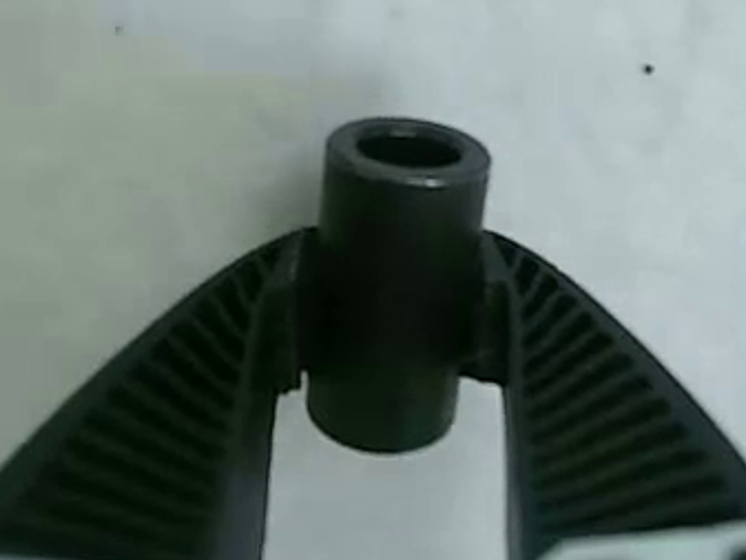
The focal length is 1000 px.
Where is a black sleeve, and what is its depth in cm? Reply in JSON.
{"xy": [399, 253], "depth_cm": 11.3}
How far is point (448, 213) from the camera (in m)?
0.112
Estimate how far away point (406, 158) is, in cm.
12.3
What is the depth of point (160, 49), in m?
0.126
